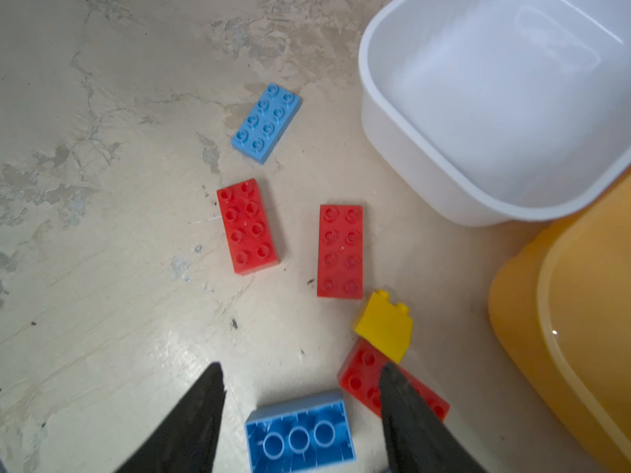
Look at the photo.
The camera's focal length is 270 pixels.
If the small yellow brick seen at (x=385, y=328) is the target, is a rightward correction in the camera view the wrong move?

no

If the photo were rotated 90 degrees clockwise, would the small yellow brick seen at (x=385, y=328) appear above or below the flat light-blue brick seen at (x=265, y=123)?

below

